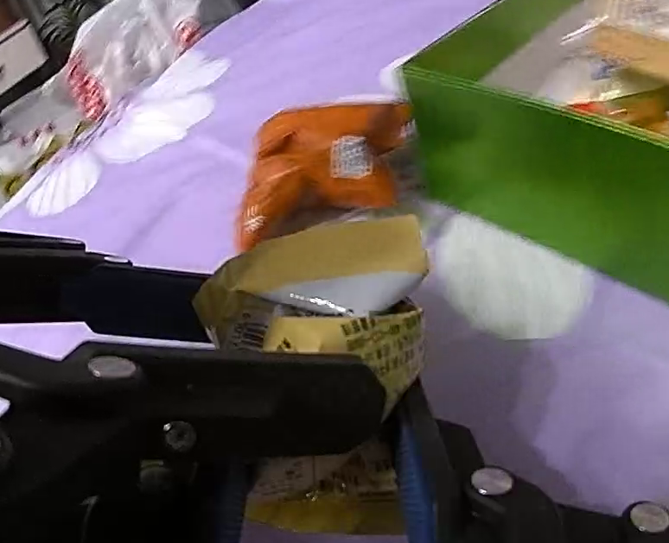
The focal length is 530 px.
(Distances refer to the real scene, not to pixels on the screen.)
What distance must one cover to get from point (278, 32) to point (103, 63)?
426 mm

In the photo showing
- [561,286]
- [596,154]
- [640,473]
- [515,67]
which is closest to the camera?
[640,473]

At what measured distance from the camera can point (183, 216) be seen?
0.937 ft

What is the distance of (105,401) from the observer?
0.200 feet

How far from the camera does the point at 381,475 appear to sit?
11.0 cm

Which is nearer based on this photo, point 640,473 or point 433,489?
point 433,489

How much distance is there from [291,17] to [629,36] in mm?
363

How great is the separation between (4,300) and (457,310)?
15.8 cm

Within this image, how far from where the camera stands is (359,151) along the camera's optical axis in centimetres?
22.0

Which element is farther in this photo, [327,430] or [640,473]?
[640,473]

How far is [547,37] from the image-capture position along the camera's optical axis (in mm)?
275

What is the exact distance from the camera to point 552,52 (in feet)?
0.94

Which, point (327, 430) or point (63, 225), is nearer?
point (327, 430)

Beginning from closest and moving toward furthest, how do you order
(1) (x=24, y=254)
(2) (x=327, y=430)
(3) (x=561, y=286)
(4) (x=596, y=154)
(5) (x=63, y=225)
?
(2) (x=327, y=430) → (1) (x=24, y=254) → (4) (x=596, y=154) → (3) (x=561, y=286) → (5) (x=63, y=225)

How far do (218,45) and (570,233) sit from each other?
0.38 meters

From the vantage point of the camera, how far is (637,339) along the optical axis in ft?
0.56

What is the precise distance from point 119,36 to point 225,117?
506 millimetres

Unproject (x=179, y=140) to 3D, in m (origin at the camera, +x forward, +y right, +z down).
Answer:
(0.348, -0.107, -0.090)

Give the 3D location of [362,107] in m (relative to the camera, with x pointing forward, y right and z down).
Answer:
(0.242, 0.013, -0.077)

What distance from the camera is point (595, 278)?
0.20 meters

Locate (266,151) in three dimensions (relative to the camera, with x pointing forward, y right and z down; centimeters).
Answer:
(23.6, -3.1, -5.5)

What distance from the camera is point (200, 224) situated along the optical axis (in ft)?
0.91

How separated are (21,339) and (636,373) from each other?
0.28 m
